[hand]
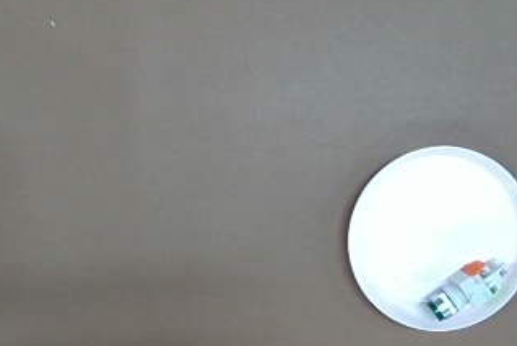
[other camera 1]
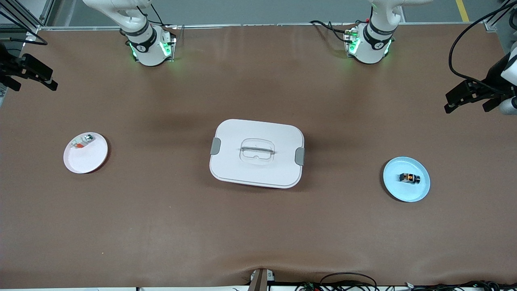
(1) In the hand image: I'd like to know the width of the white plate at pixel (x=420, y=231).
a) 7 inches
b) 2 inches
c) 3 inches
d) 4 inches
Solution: a
